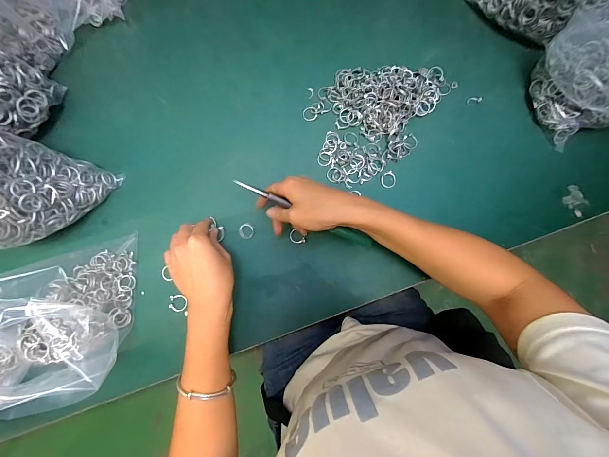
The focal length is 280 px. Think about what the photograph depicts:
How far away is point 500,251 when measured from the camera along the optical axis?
303 mm

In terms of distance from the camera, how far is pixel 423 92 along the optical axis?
1.406 ft

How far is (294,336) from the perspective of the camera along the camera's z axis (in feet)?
1.61

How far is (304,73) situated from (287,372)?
496mm

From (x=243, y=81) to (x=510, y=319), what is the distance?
47.7 centimetres

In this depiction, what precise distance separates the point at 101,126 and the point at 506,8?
0.63 metres

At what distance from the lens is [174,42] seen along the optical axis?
0.46m

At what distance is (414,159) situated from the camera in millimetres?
419

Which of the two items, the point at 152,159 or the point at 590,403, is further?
the point at 152,159

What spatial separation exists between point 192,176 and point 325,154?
0.664ft

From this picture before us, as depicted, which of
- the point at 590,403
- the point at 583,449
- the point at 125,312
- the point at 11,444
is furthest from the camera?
the point at 11,444

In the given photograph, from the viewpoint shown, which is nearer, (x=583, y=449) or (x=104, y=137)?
(x=583, y=449)

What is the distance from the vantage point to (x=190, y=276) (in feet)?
1.03

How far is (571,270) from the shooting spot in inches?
43.96

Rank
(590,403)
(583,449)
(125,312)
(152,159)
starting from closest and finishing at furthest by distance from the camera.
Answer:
(583,449) → (590,403) → (125,312) → (152,159)

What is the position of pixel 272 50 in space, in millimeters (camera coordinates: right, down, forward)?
(-53, -293, 465)

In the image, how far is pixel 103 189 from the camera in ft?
1.35

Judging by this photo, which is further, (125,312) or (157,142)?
(157,142)

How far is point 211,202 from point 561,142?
526 mm

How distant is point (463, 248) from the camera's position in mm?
298

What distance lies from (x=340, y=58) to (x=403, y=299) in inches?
16.87

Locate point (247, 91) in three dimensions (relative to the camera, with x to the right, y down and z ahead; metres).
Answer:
(-0.090, -0.217, 0.447)

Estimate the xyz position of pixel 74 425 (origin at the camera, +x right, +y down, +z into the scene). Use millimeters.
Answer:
(-834, 712, 1023)
